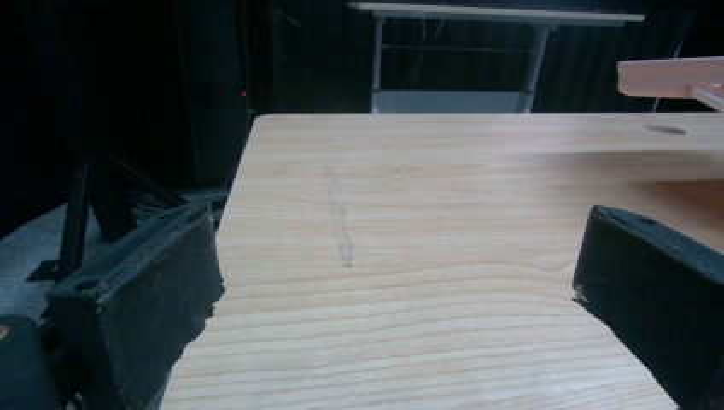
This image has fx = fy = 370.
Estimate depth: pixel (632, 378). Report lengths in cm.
21.2 cm
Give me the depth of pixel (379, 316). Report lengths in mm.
249 mm
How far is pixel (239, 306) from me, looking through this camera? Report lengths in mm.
251 mm
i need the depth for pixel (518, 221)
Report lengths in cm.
35.6 cm
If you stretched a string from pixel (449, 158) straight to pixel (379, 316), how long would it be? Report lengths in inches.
11.4 in
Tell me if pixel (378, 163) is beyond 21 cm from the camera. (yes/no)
Yes
